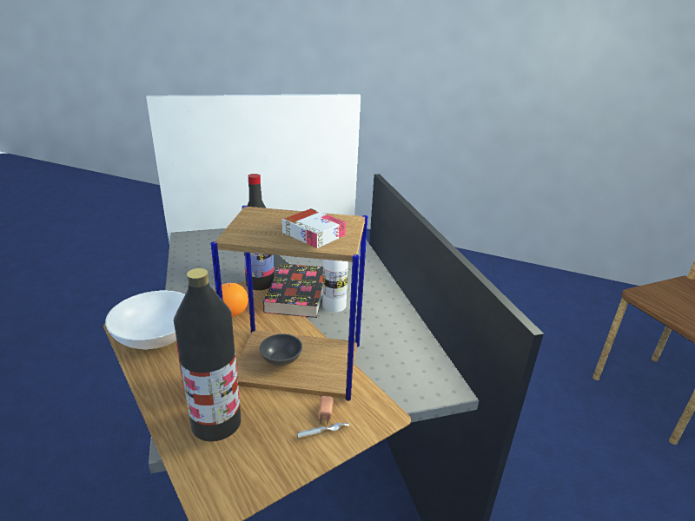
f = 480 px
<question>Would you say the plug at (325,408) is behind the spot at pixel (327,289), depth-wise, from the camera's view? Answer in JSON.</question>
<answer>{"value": false}</answer>
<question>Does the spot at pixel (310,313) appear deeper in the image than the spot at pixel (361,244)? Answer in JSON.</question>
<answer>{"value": true}</answer>
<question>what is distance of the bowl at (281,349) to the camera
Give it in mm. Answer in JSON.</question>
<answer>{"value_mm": 1024}</answer>
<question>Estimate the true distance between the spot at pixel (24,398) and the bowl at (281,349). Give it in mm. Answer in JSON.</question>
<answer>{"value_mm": 1526}</answer>
